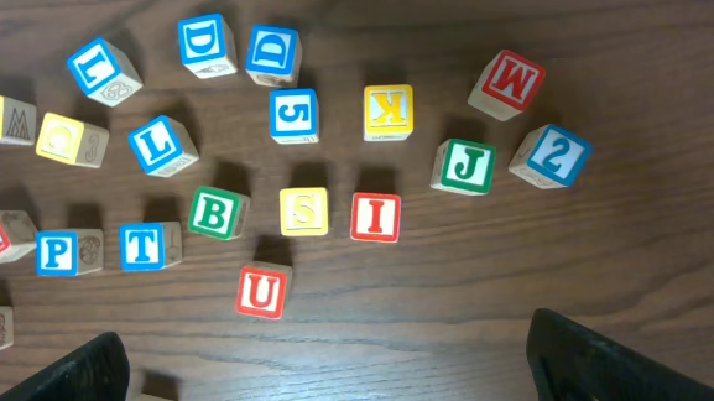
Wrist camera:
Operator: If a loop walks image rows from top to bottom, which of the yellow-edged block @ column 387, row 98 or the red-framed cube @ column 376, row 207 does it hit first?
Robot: the yellow-edged block
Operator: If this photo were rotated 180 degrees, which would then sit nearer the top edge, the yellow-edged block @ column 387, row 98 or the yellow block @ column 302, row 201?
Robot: the yellow block
